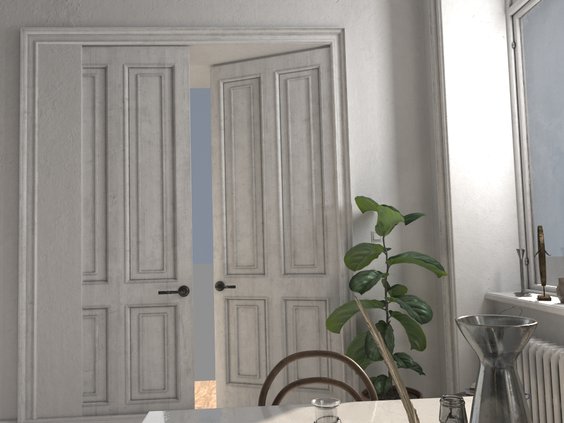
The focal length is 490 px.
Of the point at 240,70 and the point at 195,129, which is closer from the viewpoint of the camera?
the point at 240,70

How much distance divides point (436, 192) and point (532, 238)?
701mm

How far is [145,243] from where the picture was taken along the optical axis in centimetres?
358

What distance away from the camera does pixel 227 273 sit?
3939 millimetres

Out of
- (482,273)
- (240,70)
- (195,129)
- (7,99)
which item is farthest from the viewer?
(195,129)

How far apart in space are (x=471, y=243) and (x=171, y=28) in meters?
2.63

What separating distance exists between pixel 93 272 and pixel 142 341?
0.61m

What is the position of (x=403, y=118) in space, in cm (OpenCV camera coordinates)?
(92, -74, 371)

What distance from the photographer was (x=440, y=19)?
3409mm

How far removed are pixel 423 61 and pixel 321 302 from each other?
1.99 m

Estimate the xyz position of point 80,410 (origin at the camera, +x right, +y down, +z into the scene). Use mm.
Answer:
(-1416, 1367, 3435)

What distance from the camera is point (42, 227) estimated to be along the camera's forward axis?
350 centimetres

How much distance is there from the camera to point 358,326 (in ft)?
11.8

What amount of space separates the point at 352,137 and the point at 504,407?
311 cm

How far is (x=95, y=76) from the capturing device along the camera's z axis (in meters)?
3.63

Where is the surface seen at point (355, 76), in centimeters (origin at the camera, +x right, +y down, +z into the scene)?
(56, -106, 371)

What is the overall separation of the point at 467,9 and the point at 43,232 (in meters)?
3.39

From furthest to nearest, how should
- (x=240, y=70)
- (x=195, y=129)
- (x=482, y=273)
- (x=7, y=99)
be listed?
(x=195, y=129), (x=240, y=70), (x=7, y=99), (x=482, y=273)

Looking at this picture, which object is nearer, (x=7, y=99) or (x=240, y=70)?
(x=7, y=99)

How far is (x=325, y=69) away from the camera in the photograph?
3731 mm

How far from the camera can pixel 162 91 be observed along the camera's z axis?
365 cm

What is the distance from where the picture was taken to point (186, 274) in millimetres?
3561

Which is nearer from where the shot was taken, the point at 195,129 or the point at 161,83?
the point at 161,83
